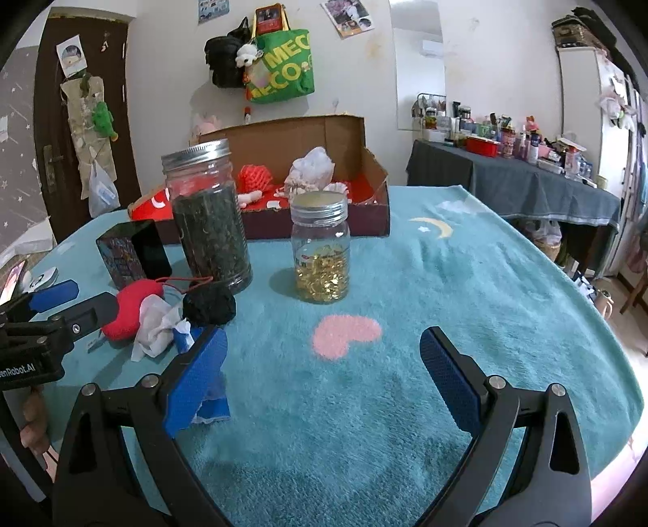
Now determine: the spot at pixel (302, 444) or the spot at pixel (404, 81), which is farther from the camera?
spot at pixel (404, 81)
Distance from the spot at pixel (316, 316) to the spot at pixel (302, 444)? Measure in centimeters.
9.6
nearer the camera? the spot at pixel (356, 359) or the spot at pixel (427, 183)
spot at pixel (356, 359)
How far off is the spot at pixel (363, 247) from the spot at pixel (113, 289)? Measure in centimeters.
29.8
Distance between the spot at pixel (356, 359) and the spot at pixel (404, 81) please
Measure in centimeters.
142.6
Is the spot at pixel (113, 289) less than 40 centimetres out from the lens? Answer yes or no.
Yes
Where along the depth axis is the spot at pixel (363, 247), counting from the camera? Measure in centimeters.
26.8
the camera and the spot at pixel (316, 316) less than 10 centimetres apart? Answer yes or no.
No
